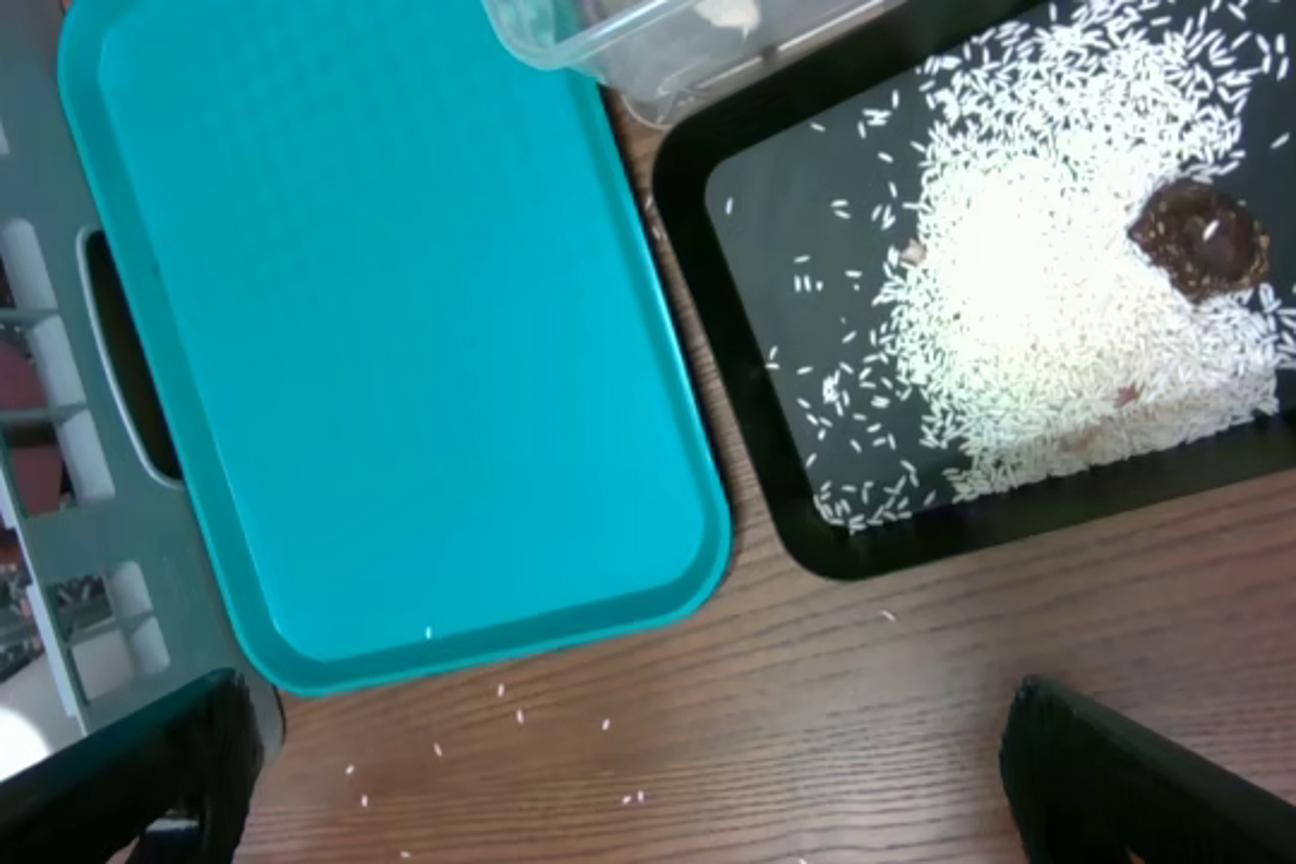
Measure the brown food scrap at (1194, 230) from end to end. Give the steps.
Actual size ≈ 4.3 cm
Opposite edges: (1158, 190), (1247, 287)
Apparent size = √((1247 − 1158)² + (287 − 190)²) = 132 px
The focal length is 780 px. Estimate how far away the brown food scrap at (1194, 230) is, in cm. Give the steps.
Depth = focal length × actual size / apparent size = 780 × 4.3 / 132 = 25.4 cm
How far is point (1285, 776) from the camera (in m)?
0.284
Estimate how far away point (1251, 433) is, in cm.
26.8
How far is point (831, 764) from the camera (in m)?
0.345
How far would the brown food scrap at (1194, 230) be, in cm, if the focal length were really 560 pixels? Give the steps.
Depth = focal length × actual size / apparent size = 560 × 4.3 / 132 = 18.2 cm
